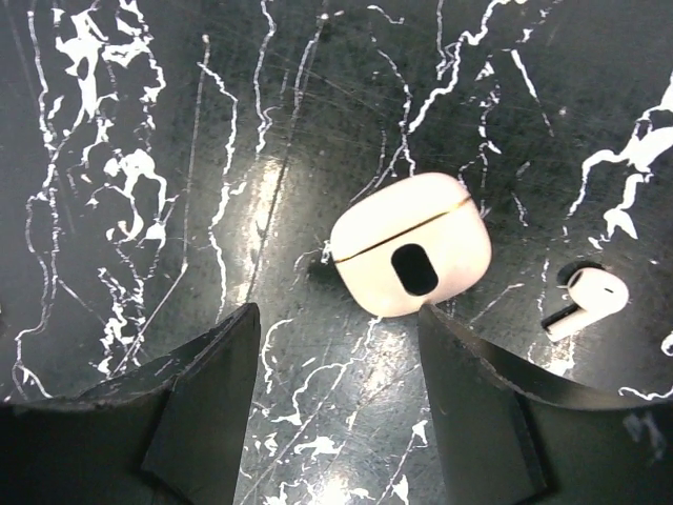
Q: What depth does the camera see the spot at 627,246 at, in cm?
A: 14.6 cm
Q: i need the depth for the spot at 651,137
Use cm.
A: 13.7 cm
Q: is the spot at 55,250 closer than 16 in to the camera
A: Yes
